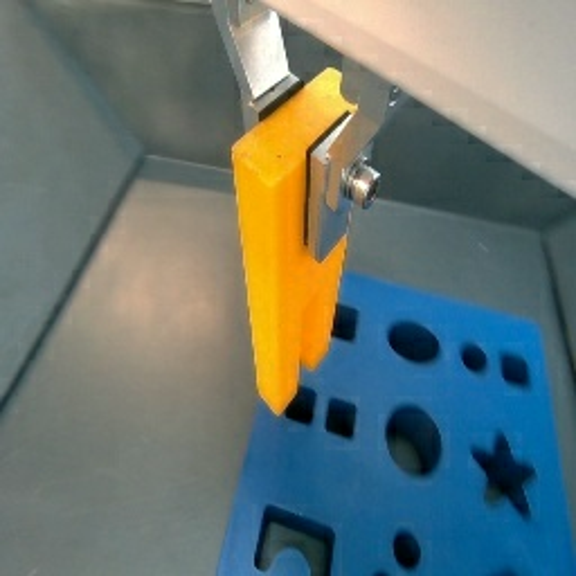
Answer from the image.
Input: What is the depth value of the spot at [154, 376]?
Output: 34.7 cm.
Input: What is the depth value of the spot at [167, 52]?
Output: 41.4 cm.
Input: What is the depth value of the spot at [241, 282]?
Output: 39.9 cm.
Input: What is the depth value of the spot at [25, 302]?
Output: 36.4 cm.
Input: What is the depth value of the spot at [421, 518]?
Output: 24.2 cm.
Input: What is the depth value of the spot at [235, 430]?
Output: 32.2 cm.
